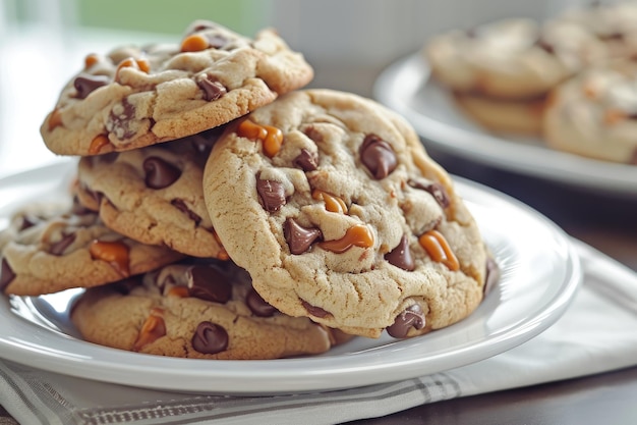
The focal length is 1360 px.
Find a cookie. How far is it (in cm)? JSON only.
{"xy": [344, 216], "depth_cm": 36.0}
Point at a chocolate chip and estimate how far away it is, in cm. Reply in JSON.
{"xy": [209, 283], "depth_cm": 37.0}
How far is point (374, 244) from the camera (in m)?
0.360
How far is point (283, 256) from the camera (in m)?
0.349
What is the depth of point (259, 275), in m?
0.345
